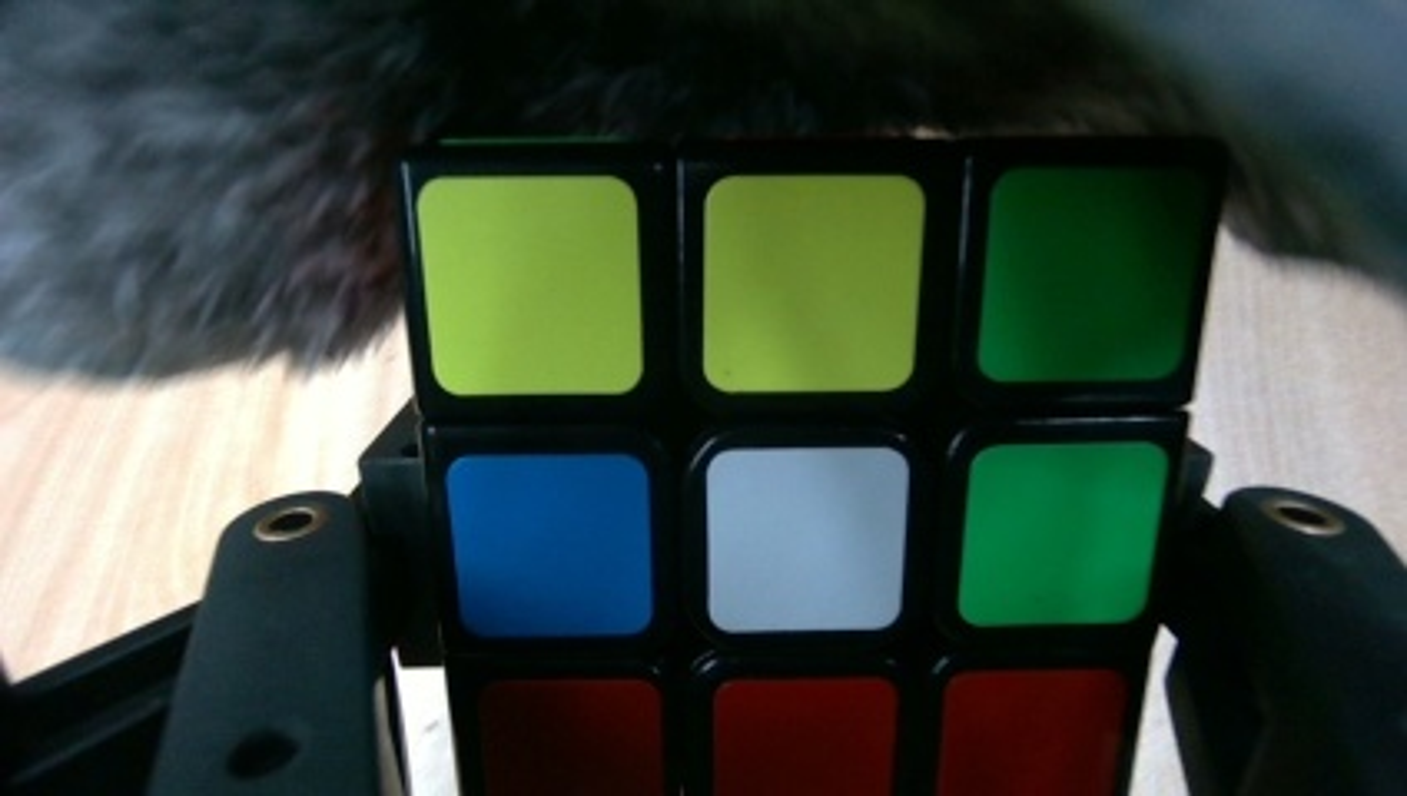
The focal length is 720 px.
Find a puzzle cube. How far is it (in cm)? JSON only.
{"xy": [804, 449], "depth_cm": 6.5}
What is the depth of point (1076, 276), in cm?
6.1
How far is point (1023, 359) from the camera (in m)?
0.063
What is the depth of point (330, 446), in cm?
18.2
